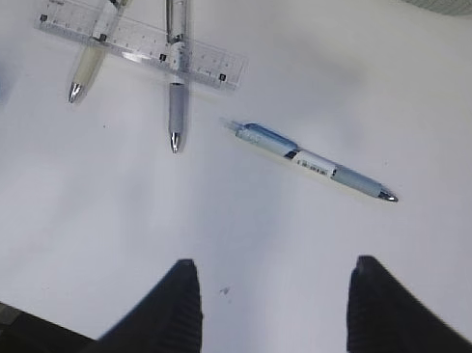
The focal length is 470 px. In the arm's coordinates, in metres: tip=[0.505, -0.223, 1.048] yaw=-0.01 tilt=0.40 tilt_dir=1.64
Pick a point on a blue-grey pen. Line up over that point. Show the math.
Blue-grey pen: at (259, 136)
Spot straight below the gripper: (275, 193)
Offset right in the picture ≈ -0.012 m
Offset up in the picture ≈ 0.046 m
Picture right, in the arm's axes = (cos(yaw), sin(yaw)) = (cos(-0.01), sin(-0.01)) = (1.000, -0.010)
Picture up, in the arm's axes = (-sin(yaw), cos(yaw)) = (0.010, 1.000)
Move = offset right × picture right + offset up × picture up = -0.012 × (1.000, -0.010) + 0.046 × (0.010, 1.000) = (-0.012, 0.046) m
Goal = tip + move = (0.505, -0.223) + (-0.012, 0.046) = (0.493, -0.177) m
Length of the move = √((-0.012)² + 0.046²) = 0.048 m
Already lined up (within 0.02 m)? 0.048 ≥ 0.02, so no
